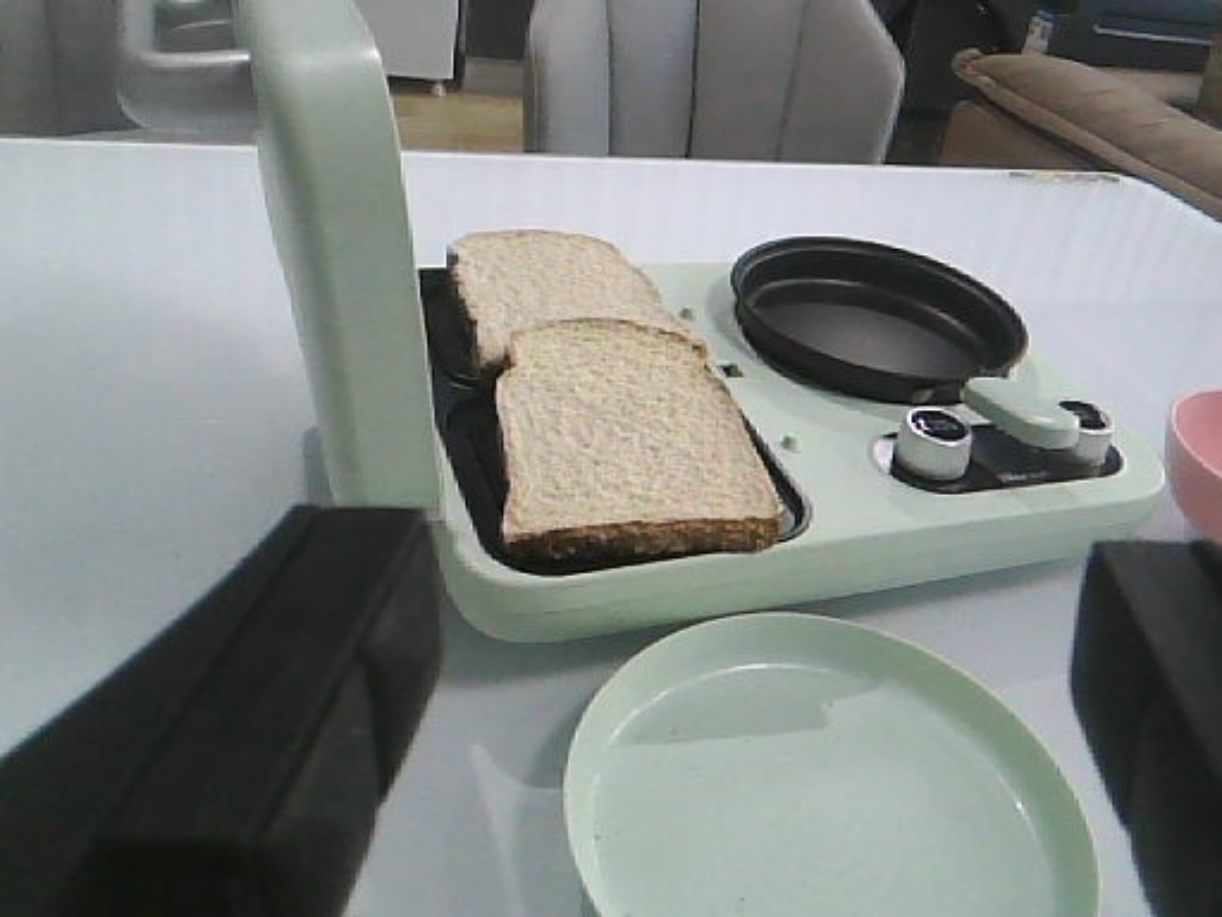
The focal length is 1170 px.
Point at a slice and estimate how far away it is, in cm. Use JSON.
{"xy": [628, 447], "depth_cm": 47.5}
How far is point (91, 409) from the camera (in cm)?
55.5
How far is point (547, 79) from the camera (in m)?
1.323
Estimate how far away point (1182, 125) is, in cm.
174.4
